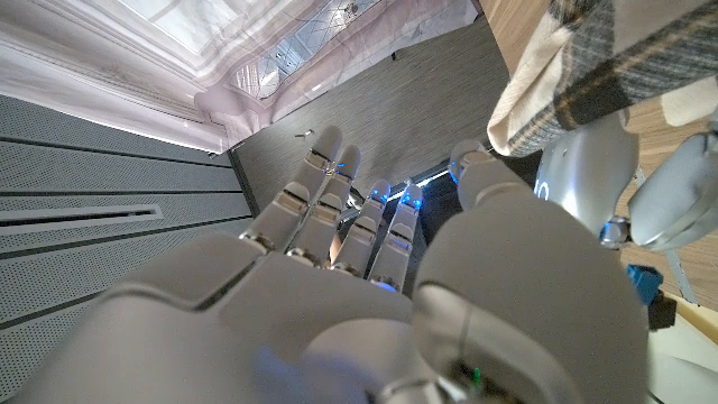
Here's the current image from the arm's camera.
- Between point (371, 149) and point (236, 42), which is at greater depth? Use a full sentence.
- Of point (371, 149) and point (236, 42), the one farther from the camera is point (371, 149).
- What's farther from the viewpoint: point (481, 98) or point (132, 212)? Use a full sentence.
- Of point (481, 98) and point (132, 212), the one with the larger depth is point (481, 98).
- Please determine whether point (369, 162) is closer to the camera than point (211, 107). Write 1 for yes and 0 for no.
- 0
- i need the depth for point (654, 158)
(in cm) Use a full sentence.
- As far as I can tell, point (654, 158) is 32 cm from the camera.
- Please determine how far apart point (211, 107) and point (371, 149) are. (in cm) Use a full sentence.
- The real-world distance between point (211, 107) and point (371, 149) is approximately 118 cm.
